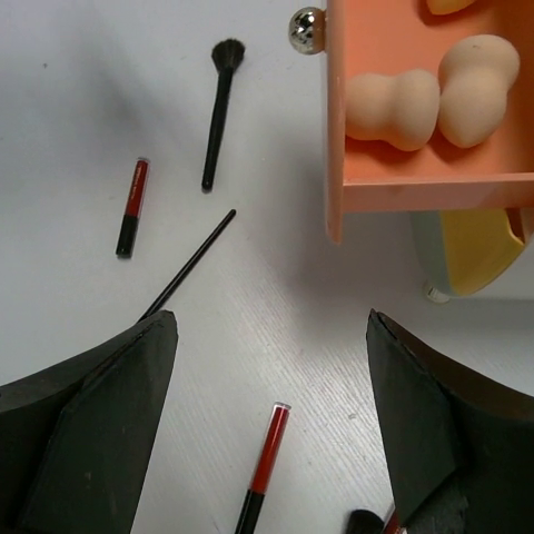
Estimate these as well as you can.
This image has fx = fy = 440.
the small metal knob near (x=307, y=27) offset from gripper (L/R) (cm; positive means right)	+1.5
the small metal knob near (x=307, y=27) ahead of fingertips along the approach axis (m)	0.160
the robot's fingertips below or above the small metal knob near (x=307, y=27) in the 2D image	below
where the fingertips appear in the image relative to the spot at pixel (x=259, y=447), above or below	above
